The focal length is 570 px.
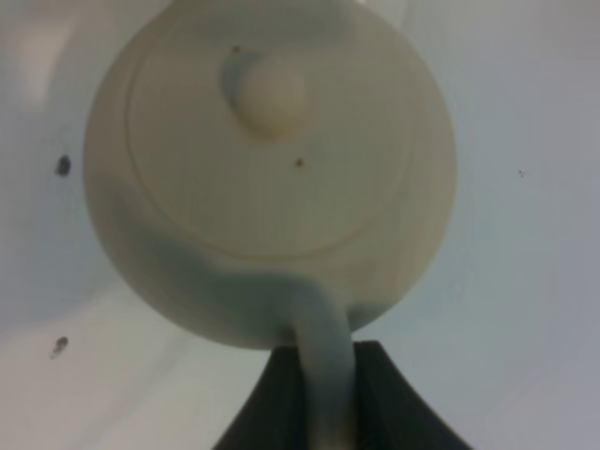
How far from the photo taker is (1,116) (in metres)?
0.19

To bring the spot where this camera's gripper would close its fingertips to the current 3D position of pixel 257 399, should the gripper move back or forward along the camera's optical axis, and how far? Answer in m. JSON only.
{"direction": "back", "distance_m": 0.027}

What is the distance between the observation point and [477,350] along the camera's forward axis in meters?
0.36

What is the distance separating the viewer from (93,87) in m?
0.21

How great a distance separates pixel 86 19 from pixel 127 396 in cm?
17.6

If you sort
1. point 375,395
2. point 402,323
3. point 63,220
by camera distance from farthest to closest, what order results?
point 402,323 > point 63,220 > point 375,395

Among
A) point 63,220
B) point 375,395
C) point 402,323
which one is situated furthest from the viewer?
point 402,323

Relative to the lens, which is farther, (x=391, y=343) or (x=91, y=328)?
(x=391, y=343)

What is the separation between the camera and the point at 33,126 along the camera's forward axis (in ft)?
0.65

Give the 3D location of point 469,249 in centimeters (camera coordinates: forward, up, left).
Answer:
(34.3, -1.4, -10.0)

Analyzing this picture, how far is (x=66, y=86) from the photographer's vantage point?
0.662 feet

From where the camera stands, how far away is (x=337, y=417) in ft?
0.33

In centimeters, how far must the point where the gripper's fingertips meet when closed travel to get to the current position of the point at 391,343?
23.8

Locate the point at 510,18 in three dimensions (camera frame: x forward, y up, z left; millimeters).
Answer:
(318, 115, -115)

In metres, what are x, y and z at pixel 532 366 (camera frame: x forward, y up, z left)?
(0.376, -0.091, -0.151)

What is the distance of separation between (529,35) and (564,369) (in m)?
0.22

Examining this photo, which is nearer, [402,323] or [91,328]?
[91,328]

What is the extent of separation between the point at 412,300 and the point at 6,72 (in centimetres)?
24.5

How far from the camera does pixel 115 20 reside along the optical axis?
20.5cm

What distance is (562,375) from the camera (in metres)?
0.38

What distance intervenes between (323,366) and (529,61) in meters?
0.28

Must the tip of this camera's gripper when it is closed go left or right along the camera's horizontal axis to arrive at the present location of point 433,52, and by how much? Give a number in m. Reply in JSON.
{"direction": "right", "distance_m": 0.070}

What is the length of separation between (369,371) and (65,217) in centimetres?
16.3

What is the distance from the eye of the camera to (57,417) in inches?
10.40

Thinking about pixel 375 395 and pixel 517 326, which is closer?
pixel 375 395

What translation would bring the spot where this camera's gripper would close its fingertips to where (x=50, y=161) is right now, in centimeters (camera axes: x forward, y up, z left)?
(8.9, 5.3, 9.4)

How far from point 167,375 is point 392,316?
13.5cm
